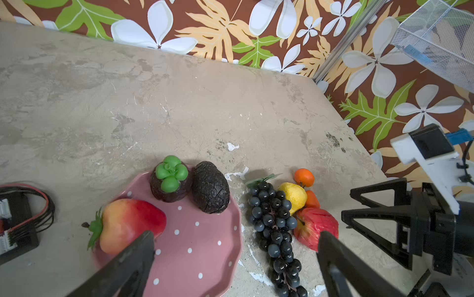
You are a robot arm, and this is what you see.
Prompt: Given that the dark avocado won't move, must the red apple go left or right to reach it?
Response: Right

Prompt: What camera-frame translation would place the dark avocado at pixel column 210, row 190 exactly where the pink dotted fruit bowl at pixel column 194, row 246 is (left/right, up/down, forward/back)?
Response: 2.4 centimeters left; 7.8 centimeters down; 0.3 centimeters forward

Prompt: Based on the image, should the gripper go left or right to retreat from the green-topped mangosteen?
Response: Right

